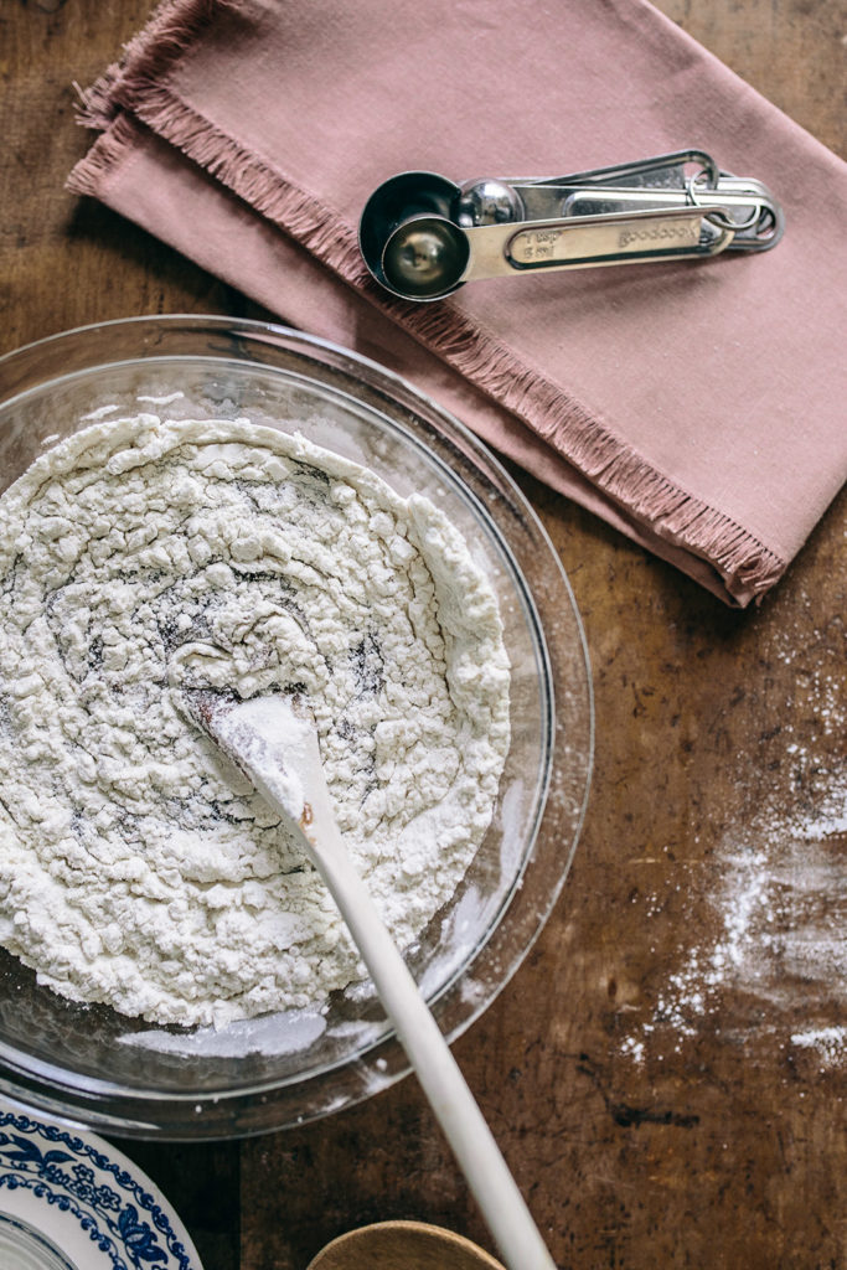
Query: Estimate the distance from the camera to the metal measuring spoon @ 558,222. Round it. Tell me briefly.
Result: 16 inches, roughly.
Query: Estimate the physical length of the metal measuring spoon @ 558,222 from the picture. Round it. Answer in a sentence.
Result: I make the metal measuring spoon @ 558,222 about 5 inches.
